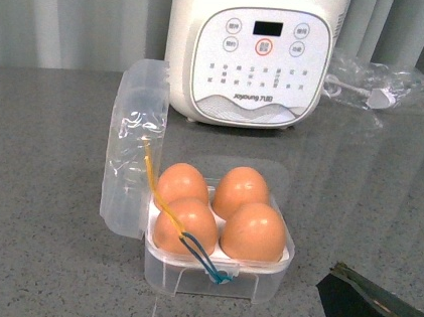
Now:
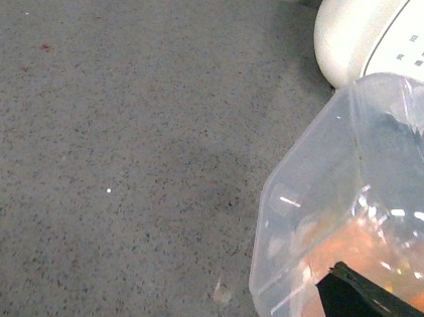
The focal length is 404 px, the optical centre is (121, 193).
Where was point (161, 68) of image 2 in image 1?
[50, 128]
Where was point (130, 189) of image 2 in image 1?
[28, 202]
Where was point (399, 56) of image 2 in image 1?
[209, 80]
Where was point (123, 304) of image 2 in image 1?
[27, 269]
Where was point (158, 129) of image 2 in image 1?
[50, 164]
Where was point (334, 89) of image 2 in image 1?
[187, 118]
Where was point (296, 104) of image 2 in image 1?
hidden
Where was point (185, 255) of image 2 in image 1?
[75, 233]
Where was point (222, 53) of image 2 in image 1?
[98, 111]
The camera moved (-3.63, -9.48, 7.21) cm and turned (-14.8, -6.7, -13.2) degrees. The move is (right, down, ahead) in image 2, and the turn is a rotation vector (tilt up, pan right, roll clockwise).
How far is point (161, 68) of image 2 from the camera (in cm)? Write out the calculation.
Same point in image 1: (50, 128)
Lens distortion: small
Without the rotation = (50, 128) rotated by (14.8, 6.7, 13.2) degrees = (124, 5)
Parallax in y = 5 - 68 = -63 px
Pixels from centre = 5 - 193 = -188 px
Depth = (focal length * move down - pixels from centre * move ahead) / parallax = (404 * (-9.48) - (-188) * 7.21) / (-63) = (-3829.92 - (-1355.48)) / (-63) = -2474.44 / (-63) = 39.3 cm
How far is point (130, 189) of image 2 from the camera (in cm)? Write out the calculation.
Same point in image 1: (28, 202)
Lens distortion: small
Without the rotation = (28, 202) rotated by (14.8, 6.7, 13.2) degrees = (87, 81)
Parallax in y = 81 - 189 = -108 px
Pixels from centre = 81 - 193 = -112 px
Depth = (focal length * move down - pixels from centre * move ahead) / parallax = (404 * (-9.48) - (-112) * 7.21) / (-108) = (-3829.92 - (-807.52)) / (-108) = -3022.4 / (-108) = 28.0 cm
